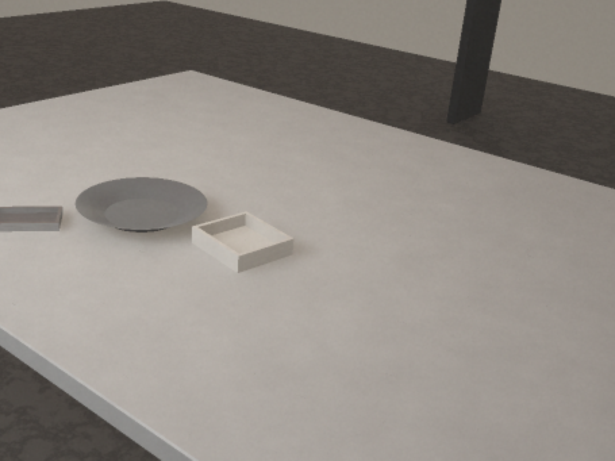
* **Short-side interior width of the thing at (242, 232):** 8.6cm
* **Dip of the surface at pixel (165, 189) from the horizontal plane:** 27°
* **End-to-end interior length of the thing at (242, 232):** 9.6cm
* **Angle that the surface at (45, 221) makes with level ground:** 5°
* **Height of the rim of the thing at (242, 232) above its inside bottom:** 2.0cm
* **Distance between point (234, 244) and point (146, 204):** 18.7cm
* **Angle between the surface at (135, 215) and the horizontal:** 0°
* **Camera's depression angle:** 25°
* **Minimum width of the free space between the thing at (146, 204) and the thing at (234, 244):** 1.9cm
